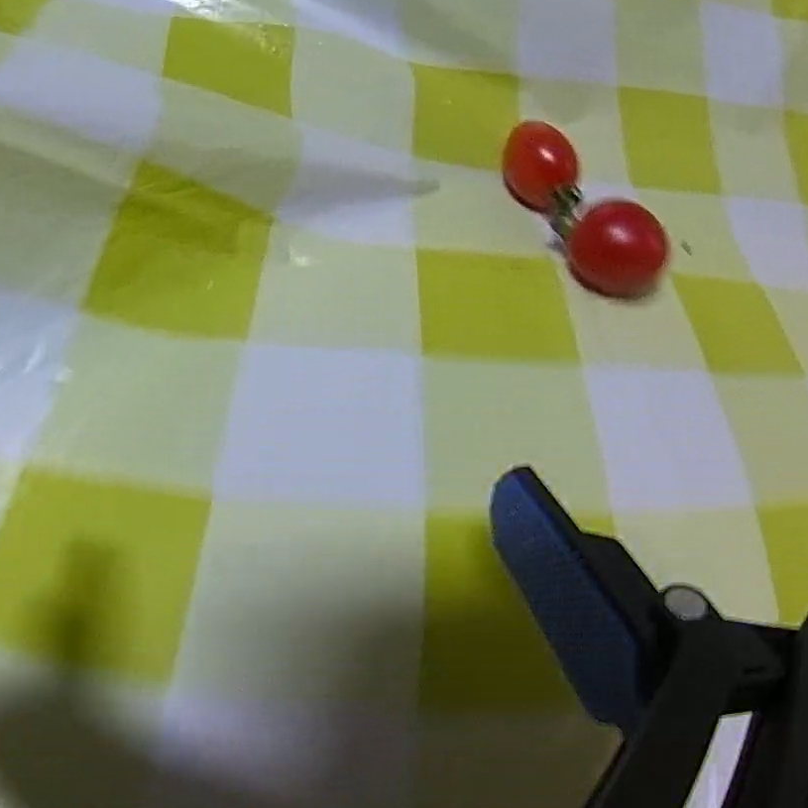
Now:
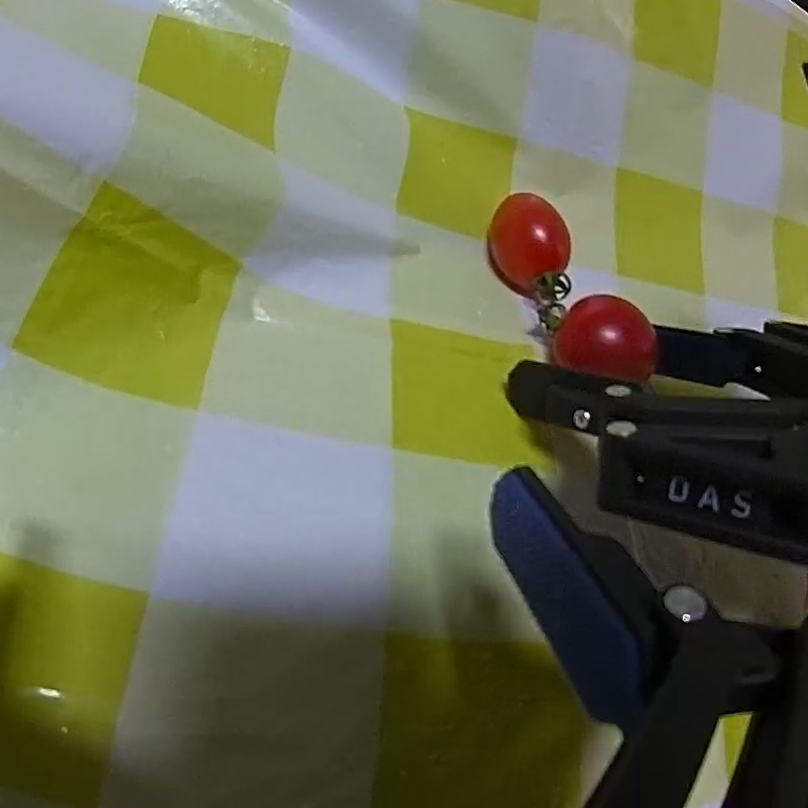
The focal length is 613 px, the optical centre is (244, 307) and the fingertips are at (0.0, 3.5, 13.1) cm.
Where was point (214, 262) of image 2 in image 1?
[249, 216]
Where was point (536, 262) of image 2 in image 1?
[547, 180]
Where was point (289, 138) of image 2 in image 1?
[305, 103]
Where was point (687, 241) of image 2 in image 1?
[698, 146]
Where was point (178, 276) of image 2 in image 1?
[218, 232]
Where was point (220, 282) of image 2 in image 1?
[257, 233]
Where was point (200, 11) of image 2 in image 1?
[210, 7]
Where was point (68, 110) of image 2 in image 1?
[102, 106]
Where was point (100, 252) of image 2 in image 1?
[147, 219]
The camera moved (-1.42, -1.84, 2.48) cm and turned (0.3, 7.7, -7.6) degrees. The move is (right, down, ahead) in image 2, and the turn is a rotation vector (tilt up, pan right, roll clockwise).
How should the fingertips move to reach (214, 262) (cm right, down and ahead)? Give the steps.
Same point in image 1: (249, 216)
Lens distortion: small
Without the rotation = (249, 216) rotated by (-0.3, -7.7, 7.6) degrees = (178, 215)
Disparity in y = 215 − 262 = -47 px
Pixels from centre = 215 − 307 = -92 px
Depth = (focal length × move down − pixels from centre × move ahead) ÷ disparity = (613 × (-1.84) − (-92) × 2.48) ÷ (-47) = (-1127.92 − (-228.16)) ÷ (-47) = -899.76 ÷ (-47) = 19.1 cm
Right of the camera = (x − centre x) × depth ÷ focal length = (214 − 244) × 19.1 ÷ 613 = -0.9 cm
Down from the camera = (y − centre y) × depth ÷ focal length = (262 − 307) × 19.1 ÷ 613 = -1.4 cm
Offset = (right, down, depth) − fingertips = (-0.9, -1.4, 19.1) − (0.0, 3.5, 13.1) = (-0.9, -4.9, 6.0) cm
Would closing now pinch that exact spot? no
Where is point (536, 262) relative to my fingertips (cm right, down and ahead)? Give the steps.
Same point in image 1: (547, 180)
Lens distortion: too large to triangulate
Depth ≈ 22.1 cm
Right of the camera ≈ 11.5 cm
Down from the camera ≈ -1.8 cm
Offset = (right, down, depth) − fingertips = (11.5, -1.8, 22.1) − (0.0, 3.5, 13.1) = (11.5, -5.3, 9.0) cm
Would closing now pinch that exact spot? no
